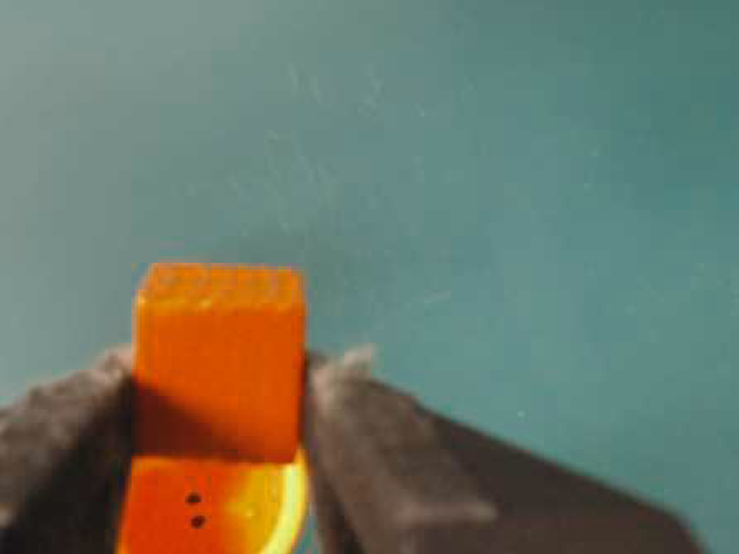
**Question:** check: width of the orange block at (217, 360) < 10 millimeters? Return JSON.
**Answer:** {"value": false}

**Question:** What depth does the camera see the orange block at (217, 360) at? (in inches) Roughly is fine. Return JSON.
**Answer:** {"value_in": 5}

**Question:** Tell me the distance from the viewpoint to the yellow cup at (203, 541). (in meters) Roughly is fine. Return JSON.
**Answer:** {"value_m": 0.26}

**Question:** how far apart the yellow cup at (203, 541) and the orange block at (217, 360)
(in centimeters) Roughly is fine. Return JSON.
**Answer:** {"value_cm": 13}

